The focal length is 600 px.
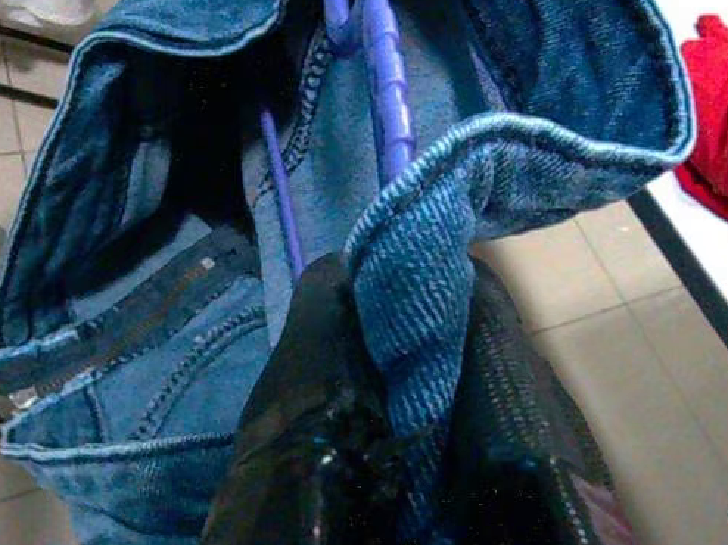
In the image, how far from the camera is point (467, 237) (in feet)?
0.21

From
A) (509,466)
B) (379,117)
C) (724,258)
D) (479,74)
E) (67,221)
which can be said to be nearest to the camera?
(509,466)

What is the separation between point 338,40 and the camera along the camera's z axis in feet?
0.43

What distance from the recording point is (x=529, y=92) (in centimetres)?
11.4

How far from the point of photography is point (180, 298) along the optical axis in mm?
203

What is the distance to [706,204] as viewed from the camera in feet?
1.15

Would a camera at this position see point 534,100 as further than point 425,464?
Yes

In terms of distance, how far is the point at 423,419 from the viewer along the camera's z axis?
64 mm

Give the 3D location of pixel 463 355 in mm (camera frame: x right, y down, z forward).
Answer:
(11, 9, 68)

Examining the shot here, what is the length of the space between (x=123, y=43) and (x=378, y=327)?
134 millimetres

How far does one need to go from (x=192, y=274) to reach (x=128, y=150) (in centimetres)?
4.7

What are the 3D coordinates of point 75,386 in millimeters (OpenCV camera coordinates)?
(-96, 37, 196)

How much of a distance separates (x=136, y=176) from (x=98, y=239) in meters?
0.03

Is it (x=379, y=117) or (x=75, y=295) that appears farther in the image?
(x=75, y=295)

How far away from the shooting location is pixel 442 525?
0.07 meters

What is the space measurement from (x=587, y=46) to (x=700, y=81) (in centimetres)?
34.3

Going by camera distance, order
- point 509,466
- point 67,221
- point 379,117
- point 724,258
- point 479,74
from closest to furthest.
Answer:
point 509,466 → point 379,117 → point 479,74 → point 67,221 → point 724,258

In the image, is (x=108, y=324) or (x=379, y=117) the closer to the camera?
(x=379, y=117)

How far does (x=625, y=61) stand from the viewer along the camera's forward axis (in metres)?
0.09

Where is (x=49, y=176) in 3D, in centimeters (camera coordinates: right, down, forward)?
(-9.2, -2.8, 16.8)

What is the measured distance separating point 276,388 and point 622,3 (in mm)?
76

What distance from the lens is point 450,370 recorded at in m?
0.06
